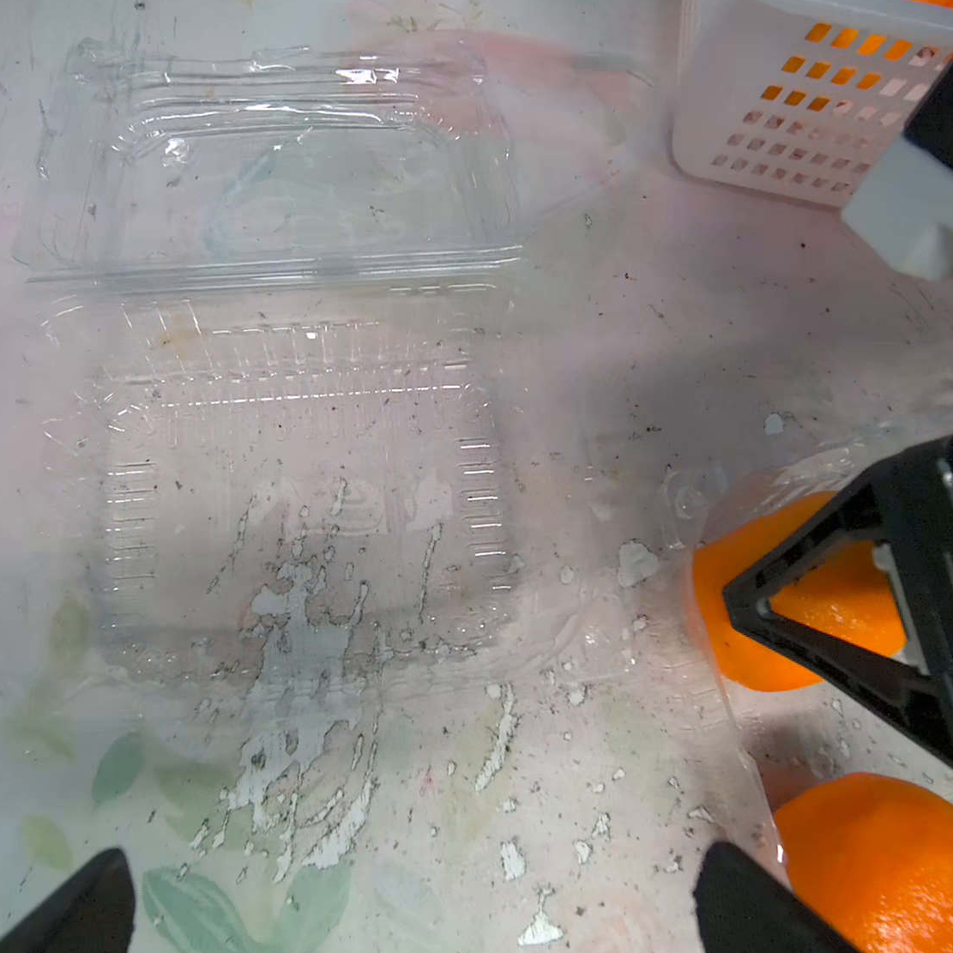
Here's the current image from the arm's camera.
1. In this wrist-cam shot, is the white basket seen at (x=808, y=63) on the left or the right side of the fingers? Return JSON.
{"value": "right"}
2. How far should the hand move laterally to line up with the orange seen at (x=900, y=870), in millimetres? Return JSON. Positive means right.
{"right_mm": 150}
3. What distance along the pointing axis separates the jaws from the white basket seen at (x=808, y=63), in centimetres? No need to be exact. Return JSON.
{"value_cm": 23}
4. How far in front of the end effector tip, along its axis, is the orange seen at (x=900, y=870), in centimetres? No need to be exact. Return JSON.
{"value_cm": 5}
